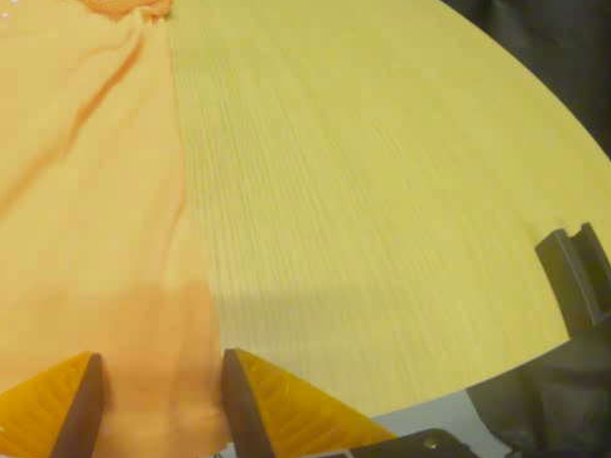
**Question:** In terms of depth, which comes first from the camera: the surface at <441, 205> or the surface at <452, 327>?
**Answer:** I'd say the surface at <452, 327>.

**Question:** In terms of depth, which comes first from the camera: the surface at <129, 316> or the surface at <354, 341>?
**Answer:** I'd say the surface at <129, 316>.

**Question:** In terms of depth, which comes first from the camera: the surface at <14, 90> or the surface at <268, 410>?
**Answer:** I'd say the surface at <268, 410>.

